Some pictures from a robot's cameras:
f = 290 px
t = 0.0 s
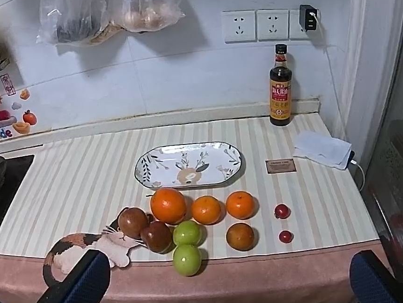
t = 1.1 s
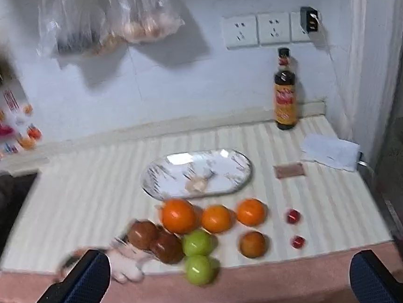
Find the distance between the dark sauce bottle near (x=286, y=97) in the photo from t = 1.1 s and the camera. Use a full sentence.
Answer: The distance from the camera to the dark sauce bottle near (x=286, y=97) in the photo from t = 1.1 s comes out to 780 millimeters.
